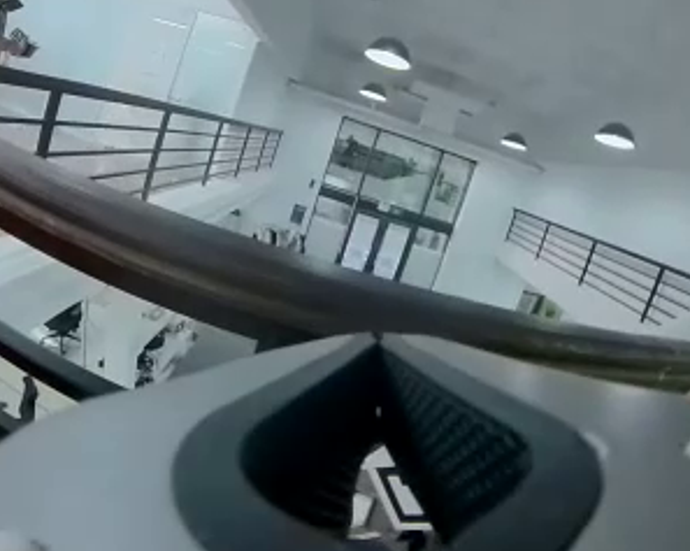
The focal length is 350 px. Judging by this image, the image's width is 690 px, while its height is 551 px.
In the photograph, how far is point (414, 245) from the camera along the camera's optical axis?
8.172m

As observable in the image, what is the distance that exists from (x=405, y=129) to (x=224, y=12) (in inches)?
180.62

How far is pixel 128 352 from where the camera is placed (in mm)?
3072

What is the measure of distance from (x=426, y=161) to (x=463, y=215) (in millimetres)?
1488

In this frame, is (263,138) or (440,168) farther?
(440,168)

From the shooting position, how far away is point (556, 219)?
6.028m

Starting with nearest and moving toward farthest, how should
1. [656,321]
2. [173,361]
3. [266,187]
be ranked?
[656,321], [173,361], [266,187]

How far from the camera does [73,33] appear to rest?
360.2 cm

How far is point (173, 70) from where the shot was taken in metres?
3.890

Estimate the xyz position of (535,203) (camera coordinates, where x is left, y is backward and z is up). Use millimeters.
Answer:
(-4066, -6772, 1390)

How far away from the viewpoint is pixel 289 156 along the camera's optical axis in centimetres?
696.7

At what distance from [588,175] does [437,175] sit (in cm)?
328.1

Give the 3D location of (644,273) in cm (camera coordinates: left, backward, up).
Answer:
(-379.5, -369.0, -18.8)

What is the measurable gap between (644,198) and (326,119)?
603.9 centimetres

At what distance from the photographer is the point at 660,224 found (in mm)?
3836

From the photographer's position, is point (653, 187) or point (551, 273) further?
point (551, 273)

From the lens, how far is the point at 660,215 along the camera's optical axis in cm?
385.6

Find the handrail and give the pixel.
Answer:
(108, 240)
